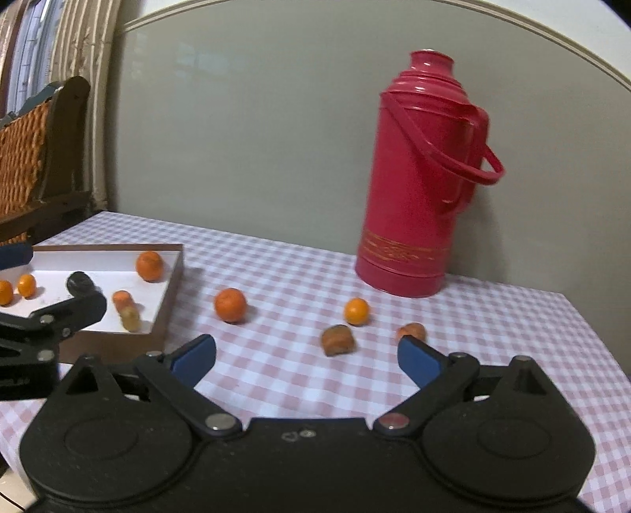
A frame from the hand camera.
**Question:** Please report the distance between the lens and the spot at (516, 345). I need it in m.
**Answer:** approx. 0.315 meters

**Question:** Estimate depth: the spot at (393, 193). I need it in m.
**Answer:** approx. 0.383 meters

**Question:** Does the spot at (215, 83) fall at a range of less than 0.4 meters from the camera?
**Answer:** nope

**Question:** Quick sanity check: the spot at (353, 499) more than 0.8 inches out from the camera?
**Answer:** yep

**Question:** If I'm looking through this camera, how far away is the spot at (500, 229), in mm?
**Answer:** approx. 476 millimeters

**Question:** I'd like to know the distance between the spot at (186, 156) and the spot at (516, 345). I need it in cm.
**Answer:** approx. 72.2 centimeters

